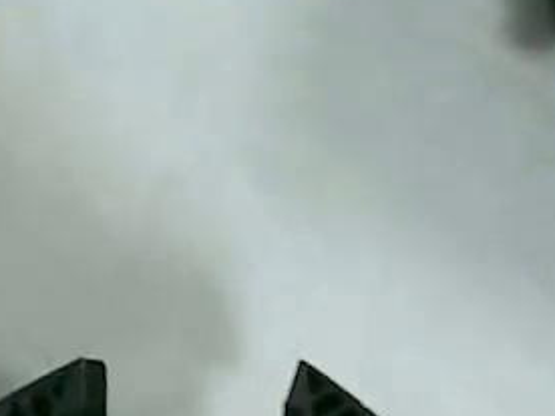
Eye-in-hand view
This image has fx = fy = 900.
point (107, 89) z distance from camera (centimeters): 13.4
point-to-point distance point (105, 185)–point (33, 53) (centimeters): 2.2
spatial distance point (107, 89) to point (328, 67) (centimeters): 3.4
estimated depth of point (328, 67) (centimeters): 14.3
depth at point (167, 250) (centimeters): 13.6
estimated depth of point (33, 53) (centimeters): 13.1
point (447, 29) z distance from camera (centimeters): 14.9
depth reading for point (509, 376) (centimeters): 15.0
